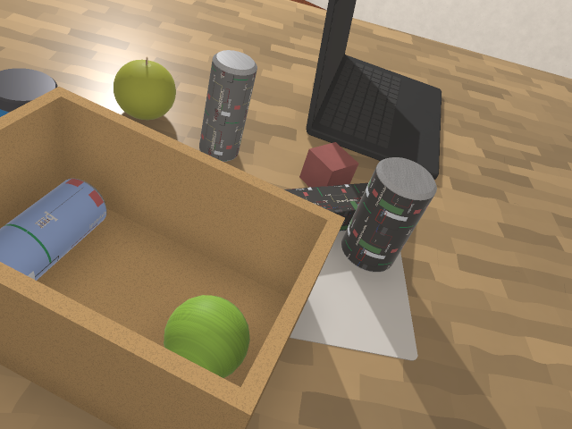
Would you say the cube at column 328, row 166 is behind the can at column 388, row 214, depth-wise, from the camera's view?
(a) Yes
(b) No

a

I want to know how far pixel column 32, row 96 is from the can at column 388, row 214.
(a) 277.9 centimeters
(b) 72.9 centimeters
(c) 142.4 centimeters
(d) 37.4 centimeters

d

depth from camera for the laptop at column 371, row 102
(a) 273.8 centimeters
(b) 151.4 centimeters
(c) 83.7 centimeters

c

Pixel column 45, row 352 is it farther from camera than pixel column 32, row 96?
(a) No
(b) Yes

a

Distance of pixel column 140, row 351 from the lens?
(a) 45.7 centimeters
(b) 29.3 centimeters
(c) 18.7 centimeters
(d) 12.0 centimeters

b

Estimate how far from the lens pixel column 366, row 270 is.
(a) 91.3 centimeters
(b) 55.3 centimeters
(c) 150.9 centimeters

b

